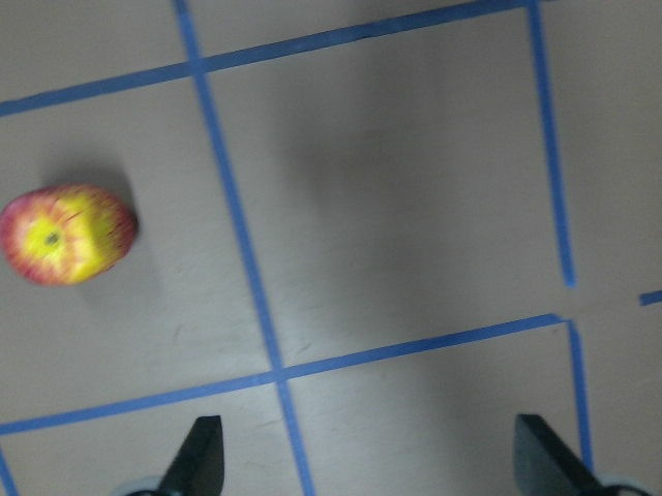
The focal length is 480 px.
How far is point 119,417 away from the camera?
38.5 cm

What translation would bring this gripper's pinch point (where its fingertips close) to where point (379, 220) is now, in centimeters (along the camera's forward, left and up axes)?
(20.1, -2.1, 7.9)

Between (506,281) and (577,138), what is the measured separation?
0.119 m

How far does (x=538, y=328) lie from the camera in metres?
0.384

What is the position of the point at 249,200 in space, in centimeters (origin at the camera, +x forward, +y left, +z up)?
(35.5, 6.3, 3.4)

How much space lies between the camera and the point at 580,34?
341mm

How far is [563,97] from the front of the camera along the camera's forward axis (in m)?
0.349

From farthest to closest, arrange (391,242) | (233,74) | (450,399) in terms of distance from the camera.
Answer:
(450,399) > (391,242) > (233,74)

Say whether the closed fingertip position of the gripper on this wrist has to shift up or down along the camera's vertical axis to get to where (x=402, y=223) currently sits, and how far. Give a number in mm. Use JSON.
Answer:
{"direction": "up", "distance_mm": 76}

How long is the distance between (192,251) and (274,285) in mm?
66

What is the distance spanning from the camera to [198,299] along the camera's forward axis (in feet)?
1.208

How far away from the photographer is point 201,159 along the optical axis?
0.347m

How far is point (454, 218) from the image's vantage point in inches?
14.31

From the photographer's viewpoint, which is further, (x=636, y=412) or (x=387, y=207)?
(x=636, y=412)

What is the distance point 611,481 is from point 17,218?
1.661ft

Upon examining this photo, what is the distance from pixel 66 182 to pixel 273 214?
0.495 feet

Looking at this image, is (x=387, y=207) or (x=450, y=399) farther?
(x=450, y=399)

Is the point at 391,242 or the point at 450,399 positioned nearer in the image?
the point at 391,242

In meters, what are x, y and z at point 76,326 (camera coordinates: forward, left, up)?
(0.368, 0.200, -0.061)

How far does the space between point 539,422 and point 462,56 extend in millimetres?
277

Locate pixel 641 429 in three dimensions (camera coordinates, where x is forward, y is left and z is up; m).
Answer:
(0.407, -0.262, -0.156)

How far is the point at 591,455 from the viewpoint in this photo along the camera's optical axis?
1.344ft

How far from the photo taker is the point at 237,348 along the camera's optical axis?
37.7cm

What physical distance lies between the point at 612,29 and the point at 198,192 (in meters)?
0.322

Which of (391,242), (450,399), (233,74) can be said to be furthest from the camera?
(450,399)

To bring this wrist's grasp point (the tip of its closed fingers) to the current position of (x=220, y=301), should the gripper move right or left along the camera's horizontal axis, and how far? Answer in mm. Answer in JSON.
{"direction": "left", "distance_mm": 100}

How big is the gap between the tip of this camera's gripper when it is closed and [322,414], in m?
0.245
